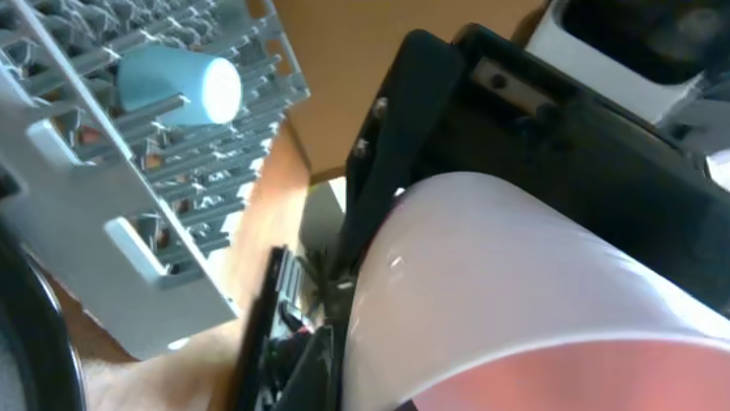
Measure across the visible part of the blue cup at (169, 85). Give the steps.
Real span ≈ 10.8 cm
Endpoints: (118, 85), (241, 85)
Span in pixels = 241 - 118 = 123 px
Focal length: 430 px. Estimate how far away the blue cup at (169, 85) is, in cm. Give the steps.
Distance from the camera = focal length × real span / span in pixels = 430 × 10.8 / 123 = 37.8 cm
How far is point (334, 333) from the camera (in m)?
0.088
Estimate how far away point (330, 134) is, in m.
0.867
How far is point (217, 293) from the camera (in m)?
0.313
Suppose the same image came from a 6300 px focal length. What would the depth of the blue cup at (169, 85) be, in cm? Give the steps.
Distance from the camera = focal length × real span / span in pixels = 6300 × 10.8 / 123 = 553.2 cm
